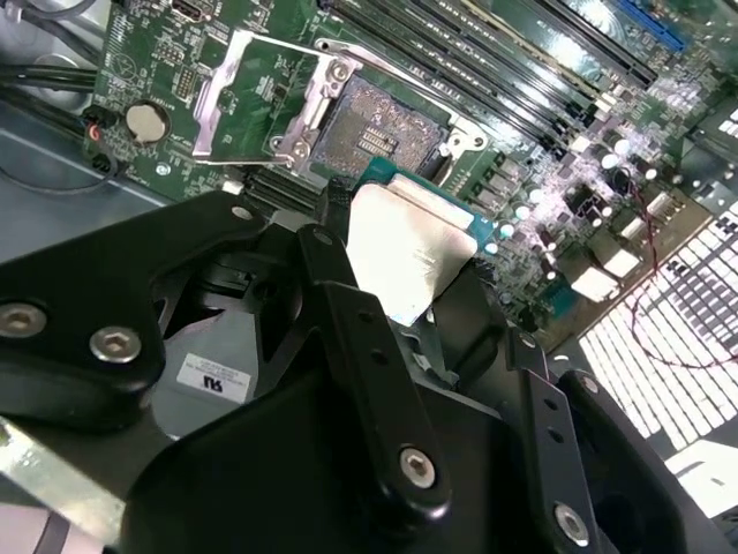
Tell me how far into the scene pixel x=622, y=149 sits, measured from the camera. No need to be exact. 24cm
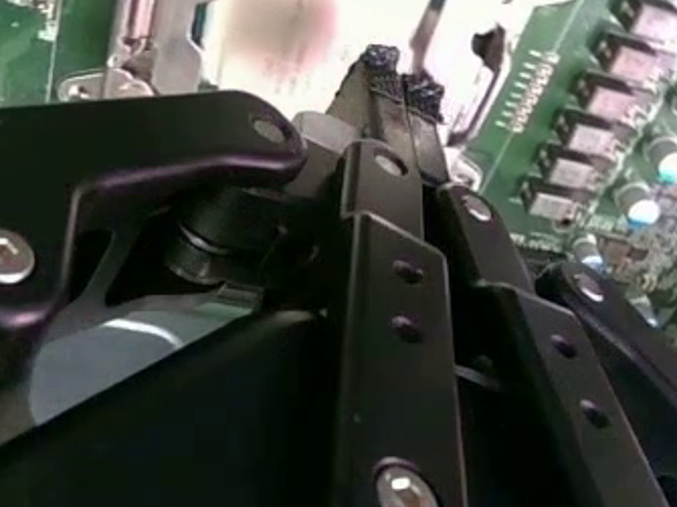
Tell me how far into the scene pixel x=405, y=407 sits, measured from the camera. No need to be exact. 7cm
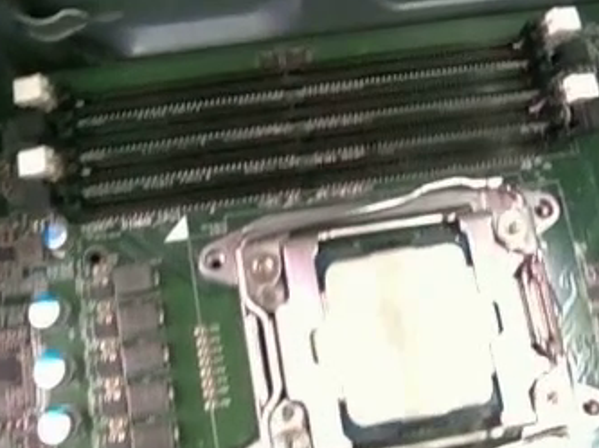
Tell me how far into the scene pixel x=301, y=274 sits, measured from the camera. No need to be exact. 19cm
